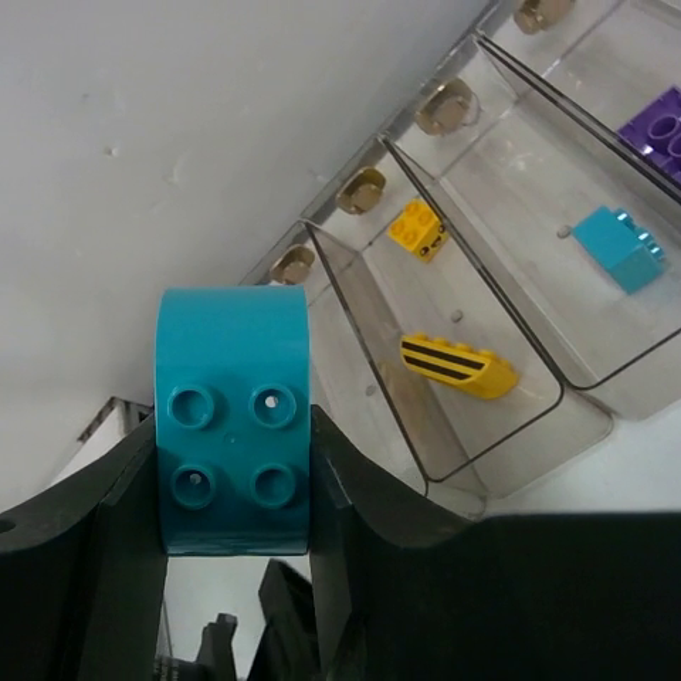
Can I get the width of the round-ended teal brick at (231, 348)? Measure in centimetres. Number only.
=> 3.2
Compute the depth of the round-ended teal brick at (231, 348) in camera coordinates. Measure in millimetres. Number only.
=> 116
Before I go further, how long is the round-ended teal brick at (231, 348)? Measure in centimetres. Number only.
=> 6.0
